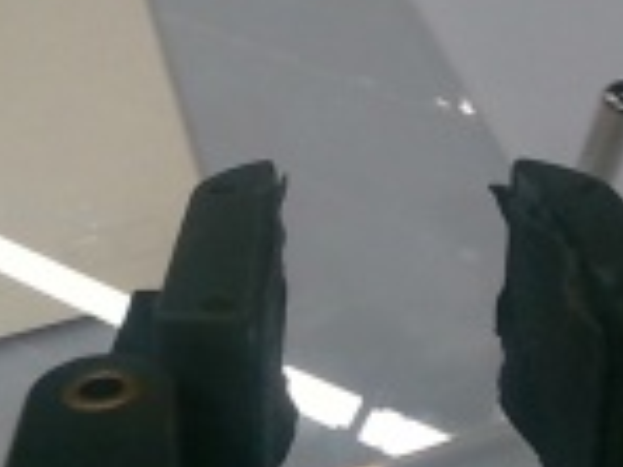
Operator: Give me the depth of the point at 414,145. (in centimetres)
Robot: 21.3 centimeters
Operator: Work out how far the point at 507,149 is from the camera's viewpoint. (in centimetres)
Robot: 21.2 centimeters
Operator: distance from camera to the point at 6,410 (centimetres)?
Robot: 17.5 centimeters
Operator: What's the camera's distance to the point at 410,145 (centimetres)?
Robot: 21.3 centimeters
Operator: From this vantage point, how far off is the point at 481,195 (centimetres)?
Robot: 20.4 centimeters
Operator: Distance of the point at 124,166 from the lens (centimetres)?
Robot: 21.0 centimeters
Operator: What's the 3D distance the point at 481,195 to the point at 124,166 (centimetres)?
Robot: 8.1 centimeters
